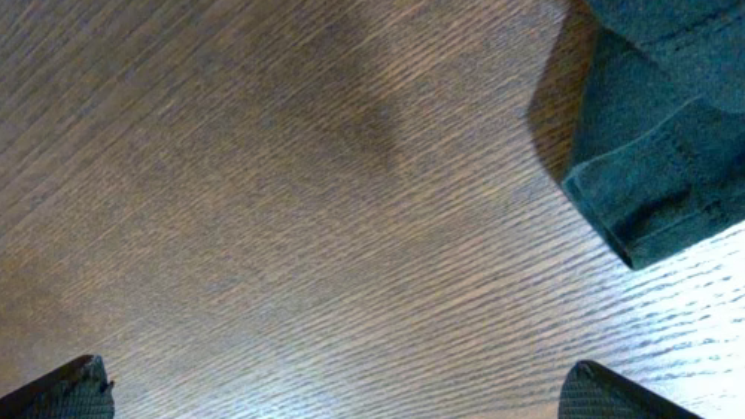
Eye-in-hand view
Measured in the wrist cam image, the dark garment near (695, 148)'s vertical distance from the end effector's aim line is 34 mm up.
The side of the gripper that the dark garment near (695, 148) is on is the right.
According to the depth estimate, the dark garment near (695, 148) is 122 mm from the camera.
